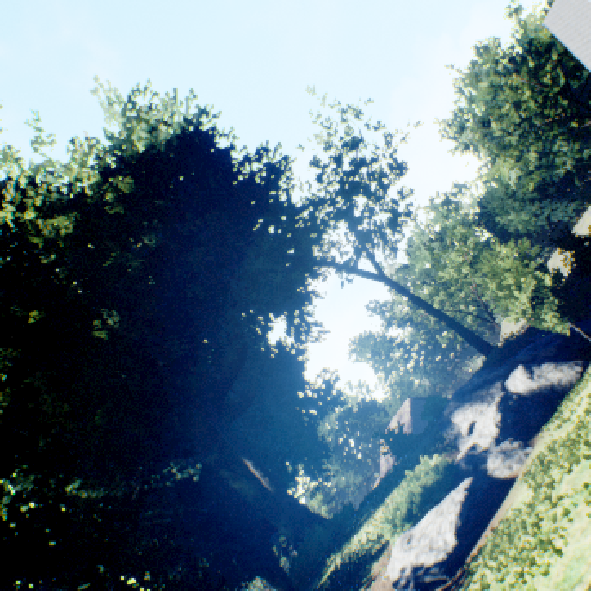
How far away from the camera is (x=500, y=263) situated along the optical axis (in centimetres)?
1685

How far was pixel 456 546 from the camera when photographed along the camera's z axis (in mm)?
12269

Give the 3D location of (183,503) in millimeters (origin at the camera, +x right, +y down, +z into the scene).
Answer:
(-7045, 13587, 35670)

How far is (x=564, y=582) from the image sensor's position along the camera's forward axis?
5756 mm

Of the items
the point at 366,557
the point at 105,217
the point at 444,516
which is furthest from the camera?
the point at 105,217

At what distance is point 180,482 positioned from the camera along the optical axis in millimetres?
36355

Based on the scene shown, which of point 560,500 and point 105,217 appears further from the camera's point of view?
point 105,217

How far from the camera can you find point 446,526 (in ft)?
43.0

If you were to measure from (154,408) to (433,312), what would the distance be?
1627cm

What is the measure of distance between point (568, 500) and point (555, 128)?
6016 cm

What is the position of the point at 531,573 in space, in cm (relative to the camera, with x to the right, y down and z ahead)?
(321, 377, 679)

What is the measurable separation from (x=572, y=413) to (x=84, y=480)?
2759 cm

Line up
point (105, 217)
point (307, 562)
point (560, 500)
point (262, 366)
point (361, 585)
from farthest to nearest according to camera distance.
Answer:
point (262, 366)
point (105, 217)
point (307, 562)
point (361, 585)
point (560, 500)

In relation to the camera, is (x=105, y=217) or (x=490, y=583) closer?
(x=490, y=583)

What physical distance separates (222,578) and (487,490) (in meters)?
34.2

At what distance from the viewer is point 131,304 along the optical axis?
98.4 ft

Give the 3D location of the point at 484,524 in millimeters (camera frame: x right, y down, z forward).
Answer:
(4867, 5865, 12961)

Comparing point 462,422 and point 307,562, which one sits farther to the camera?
point 307,562

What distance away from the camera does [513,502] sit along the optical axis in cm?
1186

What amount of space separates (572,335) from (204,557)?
31621 millimetres

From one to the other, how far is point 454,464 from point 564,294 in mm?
6470

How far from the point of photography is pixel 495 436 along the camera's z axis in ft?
53.7

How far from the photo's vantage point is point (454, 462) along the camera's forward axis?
1651 centimetres
